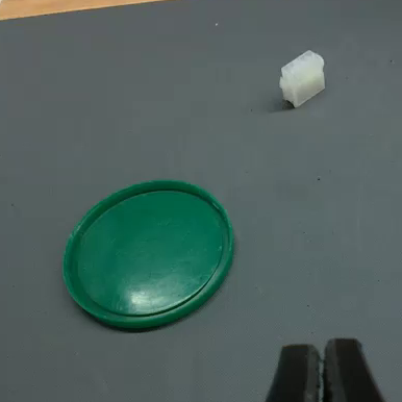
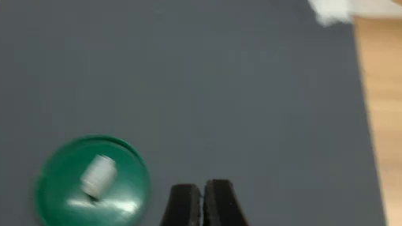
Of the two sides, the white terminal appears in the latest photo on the left.
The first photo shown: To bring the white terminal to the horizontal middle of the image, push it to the left.
